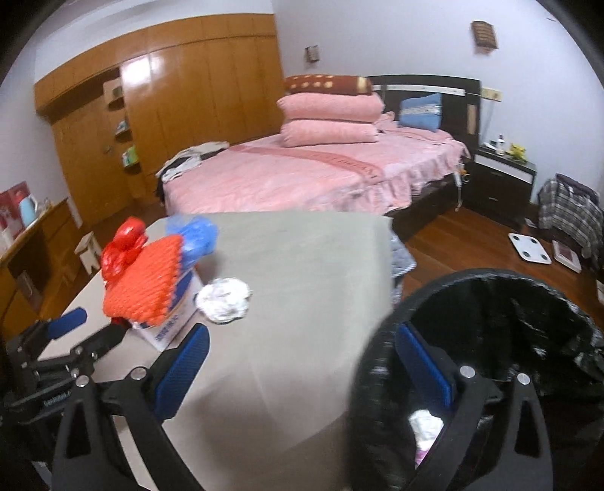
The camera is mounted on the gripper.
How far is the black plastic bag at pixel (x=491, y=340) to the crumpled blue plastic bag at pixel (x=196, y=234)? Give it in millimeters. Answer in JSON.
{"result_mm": 406}
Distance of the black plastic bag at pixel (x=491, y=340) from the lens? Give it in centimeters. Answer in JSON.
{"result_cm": 22.3}
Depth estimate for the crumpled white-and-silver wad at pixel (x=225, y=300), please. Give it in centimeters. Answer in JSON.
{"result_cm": 23.4}
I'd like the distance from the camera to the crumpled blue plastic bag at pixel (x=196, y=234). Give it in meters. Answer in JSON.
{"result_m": 0.250}
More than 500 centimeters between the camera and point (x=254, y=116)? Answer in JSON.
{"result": false}
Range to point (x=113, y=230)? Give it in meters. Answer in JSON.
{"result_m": 2.133}
